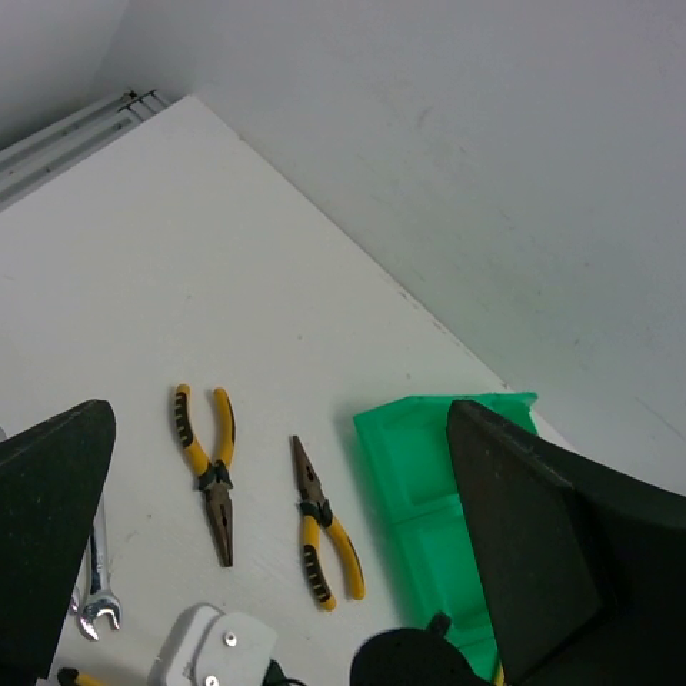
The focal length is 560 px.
Q: If a wiper moved leftward across the whole photo, which would it pass later, the small wrench near 102,600 or the pliers near 213,475?
A: the small wrench
Q: With pixel x growing to the right, is the small wrench near 102,600's x-coordinate larger or smaller than the gripper's in the camera image?
A: smaller
Q: Sorting the pliers near 213,475 and the small wrench near 102,600 by pixel row counted from the top, largest first, which ends up first in the list: the small wrench near 102,600 or the pliers near 213,475?
A: the small wrench
Q: Should a centred tool travel away from or towards the left side of the frame to grab the pliers near 213,475?
A: towards
